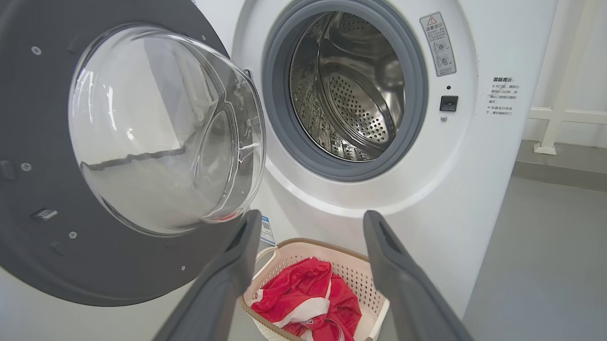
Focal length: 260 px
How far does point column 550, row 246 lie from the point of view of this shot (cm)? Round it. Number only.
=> 66
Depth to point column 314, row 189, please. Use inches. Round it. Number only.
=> 23
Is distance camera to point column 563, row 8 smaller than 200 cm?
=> yes
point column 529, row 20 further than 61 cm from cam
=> no
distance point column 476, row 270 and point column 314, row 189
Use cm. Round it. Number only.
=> 34
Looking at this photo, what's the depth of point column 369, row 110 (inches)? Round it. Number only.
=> 30
